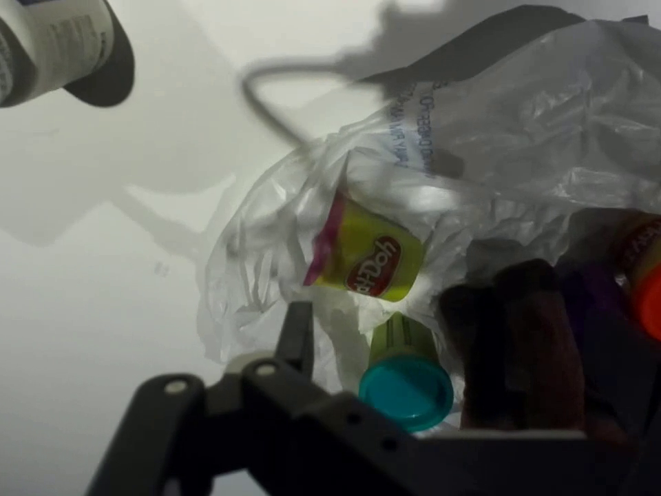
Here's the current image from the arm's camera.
Q1. How far is the surface at x=474, y=89 located from the surface at x=588, y=74 in cm?
A1. roughly 4.5 centimeters

Q2. Can you tell how far the surface at x=82, y=165 is from the camera in cm?
A2. roughly 28.4 centimeters

Q3. how far is the surface at x=139, y=138 from the surface at x=82, y=165 in real life
Measure in cm.
A3. roughly 4.0 centimeters

Q4. Depth comparison between the surface at x=474, y=89 and the surface at x=155, y=76: which is farther?
A4. the surface at x=155, y=76

Q5. How far are the surface at x=155, y=76 and the surface at x=640, y=116 from each other in cm?
A5. roughly 22.2 centimeters

